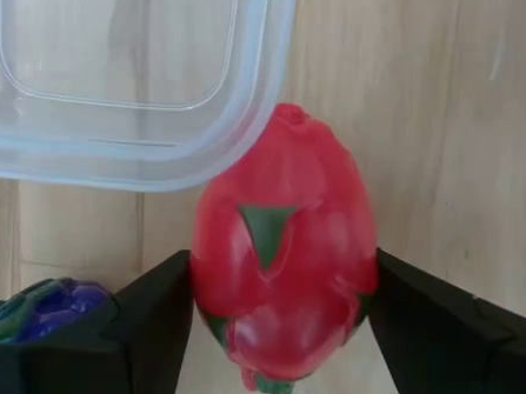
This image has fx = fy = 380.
Ignore everything else; how wide is the large red fruit located at [284, 268]?
2 inches
Find the depth of the large red fruit located at [284, 268].
(A) 6 inches
(B) 3 inches
B
